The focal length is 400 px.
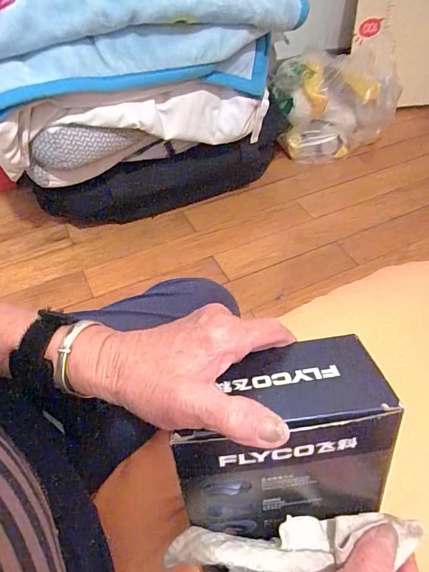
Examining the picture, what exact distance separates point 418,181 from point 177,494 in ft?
3.619

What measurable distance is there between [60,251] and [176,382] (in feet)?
2.691

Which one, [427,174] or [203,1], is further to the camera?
[427,174]

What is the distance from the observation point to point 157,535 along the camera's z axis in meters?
0.362

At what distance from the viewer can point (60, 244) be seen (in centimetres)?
96.7

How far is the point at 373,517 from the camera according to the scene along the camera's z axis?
0.907 ft

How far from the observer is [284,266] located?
95.2cm

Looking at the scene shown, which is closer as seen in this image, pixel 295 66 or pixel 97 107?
pixel 97 107

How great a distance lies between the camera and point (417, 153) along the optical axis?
4.037 feet

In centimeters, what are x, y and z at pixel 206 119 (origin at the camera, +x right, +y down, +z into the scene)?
(-1.7, -35.1, 83.8)

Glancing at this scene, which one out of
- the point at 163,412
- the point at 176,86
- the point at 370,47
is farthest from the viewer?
the point at 370,47

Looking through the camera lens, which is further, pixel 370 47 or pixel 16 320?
pixel 370 47

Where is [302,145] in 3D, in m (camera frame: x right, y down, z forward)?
(0.258, -0.410, 1.175)

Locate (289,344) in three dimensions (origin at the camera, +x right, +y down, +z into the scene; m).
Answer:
(0.053, 0.042, 0.288)

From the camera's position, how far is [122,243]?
97.2 cm

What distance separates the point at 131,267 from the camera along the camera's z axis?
948 millimetres

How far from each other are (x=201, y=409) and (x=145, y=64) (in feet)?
2.278

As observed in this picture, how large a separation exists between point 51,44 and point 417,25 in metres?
1.144

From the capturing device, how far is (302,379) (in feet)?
0.846

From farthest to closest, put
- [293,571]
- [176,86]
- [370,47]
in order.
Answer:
[370,47]
[176,86]
[293,571]

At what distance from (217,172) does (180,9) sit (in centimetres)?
38.4

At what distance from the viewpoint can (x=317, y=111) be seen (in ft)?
3.692

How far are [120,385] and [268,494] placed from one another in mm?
123
